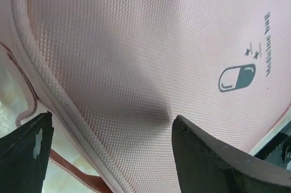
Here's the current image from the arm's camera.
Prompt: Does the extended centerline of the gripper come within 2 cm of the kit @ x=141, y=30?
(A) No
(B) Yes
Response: (A)

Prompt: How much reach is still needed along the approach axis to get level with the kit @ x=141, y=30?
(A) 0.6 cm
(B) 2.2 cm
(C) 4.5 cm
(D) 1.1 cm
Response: (B)

